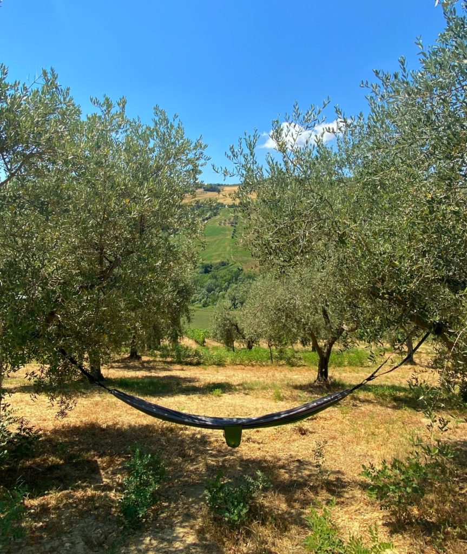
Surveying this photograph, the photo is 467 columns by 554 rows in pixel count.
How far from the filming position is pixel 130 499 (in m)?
4.90

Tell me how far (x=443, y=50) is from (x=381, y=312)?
304 cm

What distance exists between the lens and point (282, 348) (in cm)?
2591

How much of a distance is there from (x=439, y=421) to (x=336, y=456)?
3.91m

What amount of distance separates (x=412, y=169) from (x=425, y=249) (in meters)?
0.91

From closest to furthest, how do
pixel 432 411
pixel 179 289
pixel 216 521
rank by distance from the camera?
pixel 432 411
pixel 216 521
pixel 179 289

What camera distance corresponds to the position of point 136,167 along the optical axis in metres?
8.07

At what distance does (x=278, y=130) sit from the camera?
5582mm

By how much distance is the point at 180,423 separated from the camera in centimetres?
557

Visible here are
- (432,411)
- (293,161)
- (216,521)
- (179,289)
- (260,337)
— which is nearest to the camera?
(432,411)

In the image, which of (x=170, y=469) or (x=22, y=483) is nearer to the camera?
(x=22, y=483)

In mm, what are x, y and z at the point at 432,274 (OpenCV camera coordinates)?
(2237, -27, 4059)

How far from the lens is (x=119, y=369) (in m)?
19.6

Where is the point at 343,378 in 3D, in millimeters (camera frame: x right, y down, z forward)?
(5314, 4884, 17344)

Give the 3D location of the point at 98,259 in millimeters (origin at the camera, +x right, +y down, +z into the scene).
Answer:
(-2586, -336, 6887)

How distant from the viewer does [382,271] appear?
4539 mm

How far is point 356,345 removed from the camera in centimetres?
1318

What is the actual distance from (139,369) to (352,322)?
1632 centimetres

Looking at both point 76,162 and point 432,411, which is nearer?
point 432,411

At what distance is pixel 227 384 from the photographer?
1575cm

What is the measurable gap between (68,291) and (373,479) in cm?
509

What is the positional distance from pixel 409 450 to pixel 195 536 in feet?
16.0

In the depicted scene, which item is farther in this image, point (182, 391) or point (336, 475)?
point (182, 391)
